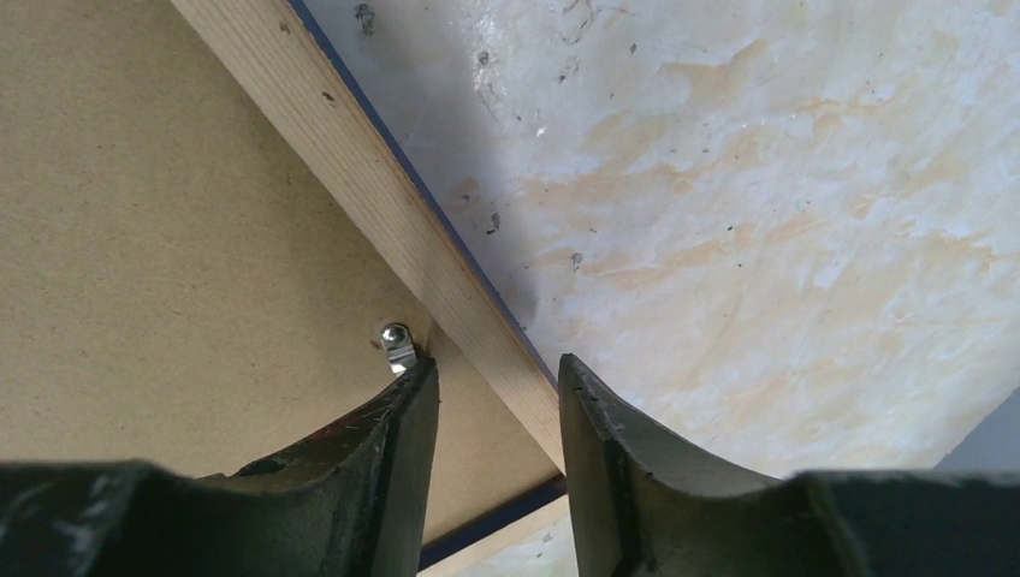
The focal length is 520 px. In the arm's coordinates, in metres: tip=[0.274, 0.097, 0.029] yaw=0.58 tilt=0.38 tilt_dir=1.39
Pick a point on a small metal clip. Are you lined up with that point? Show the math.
Small metal clip: pixel (395, 337)
Where the gripper would land: (496, 363)
Offset right in the picture ≈ -0.028 m
Offset up in the picture ≈ 0.011 m
Picture right, in the arm's axes = (cos(yaw), sin(yaw)) = (cos(0.58), sin(0.58)) = (0.836, 0.548)
Picture up, in the arm's axes = (-sin(yaw), cos(yaw)) = (-0.548, 0.836)
Move = offset right × picture right + offset up × picture up = -0.028 × (0.836, 0.548) + 0.011 × (-0.548, 0.836) = (-0.029, -0.006) m
New position = tip + move = (0.274, 0.097) + (-0.029, -0.006) = (0.245, 0.091) m
Length of the move = √((-0.029)² + (-0.006)²) = 0.030 m
Lined up (within 0.02 m)? 0.030 ≥ 0.02, so no
